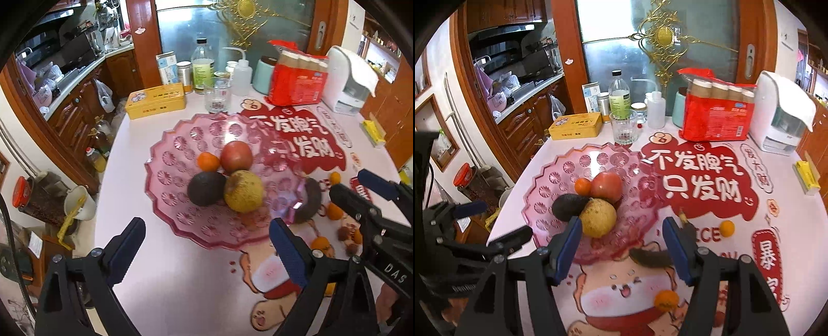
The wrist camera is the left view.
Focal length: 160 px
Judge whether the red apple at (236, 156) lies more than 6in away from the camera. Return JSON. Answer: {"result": true}
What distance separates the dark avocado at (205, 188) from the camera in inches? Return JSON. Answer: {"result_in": 9.7}
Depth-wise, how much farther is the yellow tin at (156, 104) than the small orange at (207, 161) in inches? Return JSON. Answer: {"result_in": 5.1}
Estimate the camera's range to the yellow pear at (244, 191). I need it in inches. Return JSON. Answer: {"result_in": 9.2}
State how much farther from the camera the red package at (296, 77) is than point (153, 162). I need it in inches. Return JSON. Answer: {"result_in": 4.4}
